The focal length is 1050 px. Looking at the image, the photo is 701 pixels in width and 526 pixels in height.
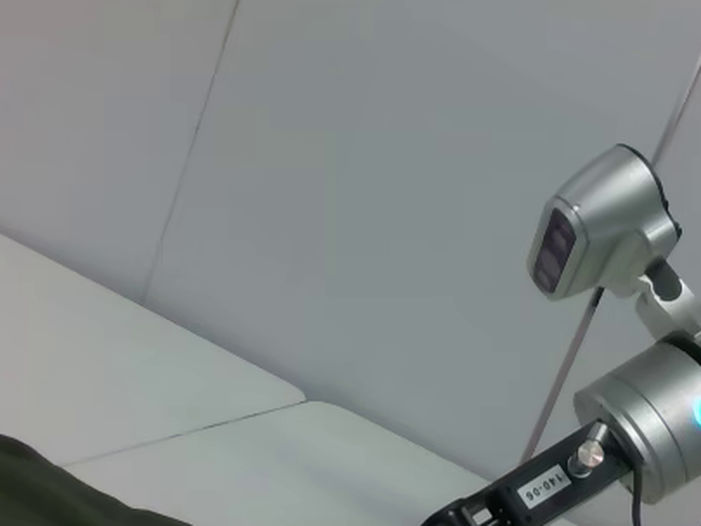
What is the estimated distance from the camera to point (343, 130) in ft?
2.754

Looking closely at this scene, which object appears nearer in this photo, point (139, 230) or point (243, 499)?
point (243, 499)

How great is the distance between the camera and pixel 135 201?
92.0 cm

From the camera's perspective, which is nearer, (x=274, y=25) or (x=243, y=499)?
(x=243, y=499)

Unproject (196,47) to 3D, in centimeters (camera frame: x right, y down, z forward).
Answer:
(-12.8, -17.9, 88.8)

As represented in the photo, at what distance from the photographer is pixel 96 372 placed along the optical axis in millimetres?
720

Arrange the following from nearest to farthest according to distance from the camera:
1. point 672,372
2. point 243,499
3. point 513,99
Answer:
point 672,372, point 243,499, point 513,99

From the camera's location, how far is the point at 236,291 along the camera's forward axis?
885 millimetres

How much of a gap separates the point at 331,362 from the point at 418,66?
0.794 ft

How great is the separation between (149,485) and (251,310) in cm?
31.5

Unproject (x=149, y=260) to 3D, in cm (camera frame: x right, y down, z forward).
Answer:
(-17.5, -0.2, 91.7)

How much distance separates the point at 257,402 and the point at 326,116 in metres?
0.234

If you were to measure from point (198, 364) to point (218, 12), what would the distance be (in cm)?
29.0

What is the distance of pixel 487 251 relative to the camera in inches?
31.37

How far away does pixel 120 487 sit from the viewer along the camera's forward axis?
56.5 cm

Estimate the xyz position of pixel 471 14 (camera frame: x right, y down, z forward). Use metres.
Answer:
(0.089, -0.182, 0.797)

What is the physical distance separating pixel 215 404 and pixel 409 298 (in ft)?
0.582

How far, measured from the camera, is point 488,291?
0.798 meters

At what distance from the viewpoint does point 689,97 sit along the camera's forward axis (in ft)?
2.430

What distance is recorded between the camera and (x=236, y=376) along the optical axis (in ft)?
2.719

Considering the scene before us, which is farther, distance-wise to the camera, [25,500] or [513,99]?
[513,99]

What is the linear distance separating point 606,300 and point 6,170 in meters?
0.552

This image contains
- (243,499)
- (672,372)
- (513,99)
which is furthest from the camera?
(513,99)
